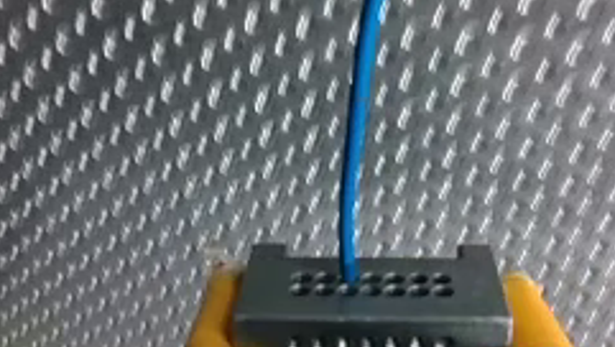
Compare the depth of the point at (159, 144) and the point at (54, 256); which is closer to the camera?
=> point at (159, 144)
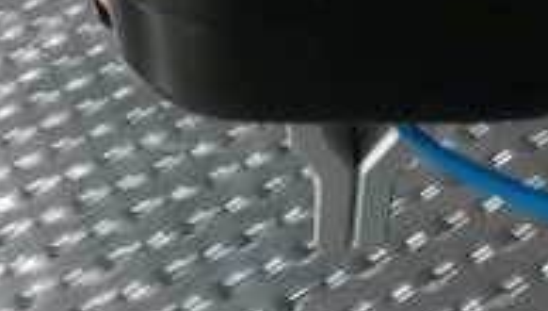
Compare the depth of the point at (77, 286) and the point at (24, 91); which is closer to the camera?
=> point at (77, 286)
